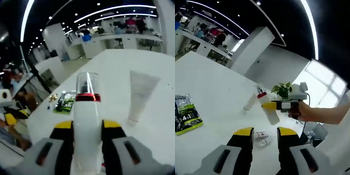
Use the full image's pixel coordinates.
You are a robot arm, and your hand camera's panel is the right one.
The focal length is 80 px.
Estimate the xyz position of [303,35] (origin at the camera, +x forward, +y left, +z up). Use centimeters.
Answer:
(186.6, -134.5, 174.9)

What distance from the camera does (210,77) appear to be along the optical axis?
46.9cm

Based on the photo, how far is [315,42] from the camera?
4.674 feet

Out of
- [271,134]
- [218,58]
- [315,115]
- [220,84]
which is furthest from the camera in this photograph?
[218,58]

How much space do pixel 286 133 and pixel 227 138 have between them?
0.229 m

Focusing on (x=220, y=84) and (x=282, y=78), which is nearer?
(x=220, y=84)

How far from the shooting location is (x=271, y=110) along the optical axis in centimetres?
26.4

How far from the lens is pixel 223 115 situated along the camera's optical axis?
0.291 metres

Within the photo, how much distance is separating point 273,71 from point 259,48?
44.15 inches

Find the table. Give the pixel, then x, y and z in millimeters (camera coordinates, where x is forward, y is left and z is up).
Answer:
(213, 95), at (354, 261, -36)

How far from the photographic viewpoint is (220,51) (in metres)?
2.149

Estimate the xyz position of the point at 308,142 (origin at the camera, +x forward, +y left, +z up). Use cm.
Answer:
(107.3, -96.2, -111.9)

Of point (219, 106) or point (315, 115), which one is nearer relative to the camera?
point (315, 115)

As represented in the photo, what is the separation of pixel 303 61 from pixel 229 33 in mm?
5773

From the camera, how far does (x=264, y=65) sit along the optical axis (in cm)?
352.3

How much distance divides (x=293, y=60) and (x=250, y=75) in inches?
84.12

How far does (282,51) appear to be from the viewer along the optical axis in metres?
3.245

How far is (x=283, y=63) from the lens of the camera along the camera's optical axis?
3040 mm
